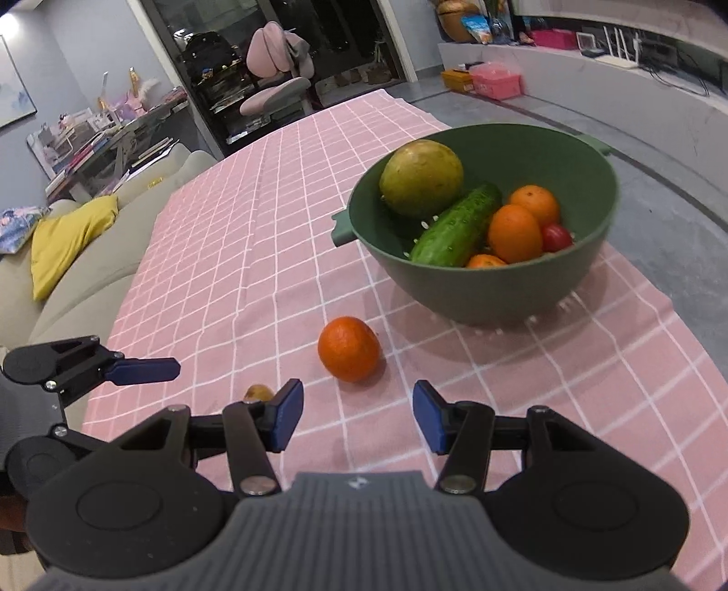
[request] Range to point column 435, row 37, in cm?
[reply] About 224.1 centimetres
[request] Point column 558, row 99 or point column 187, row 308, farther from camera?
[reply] Point column 558, row 99
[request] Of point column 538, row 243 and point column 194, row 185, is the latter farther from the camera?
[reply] Yes
